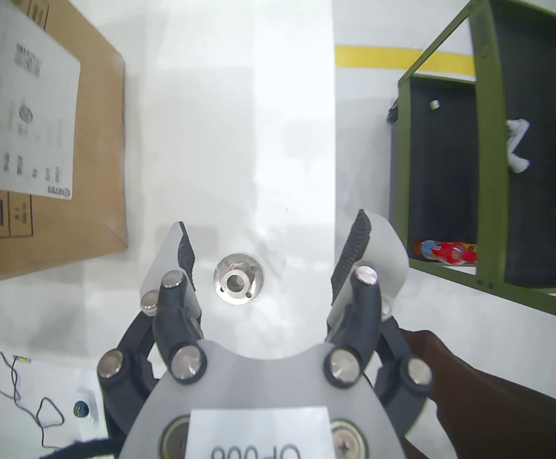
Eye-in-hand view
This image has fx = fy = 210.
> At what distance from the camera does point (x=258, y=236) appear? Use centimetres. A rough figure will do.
Estimated at 24 centimetres.
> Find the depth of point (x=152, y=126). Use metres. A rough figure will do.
Roughly 0.24 metres.
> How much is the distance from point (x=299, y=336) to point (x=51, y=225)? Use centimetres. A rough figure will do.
Best guess: 26 centimetres.
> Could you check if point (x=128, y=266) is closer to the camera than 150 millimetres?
no
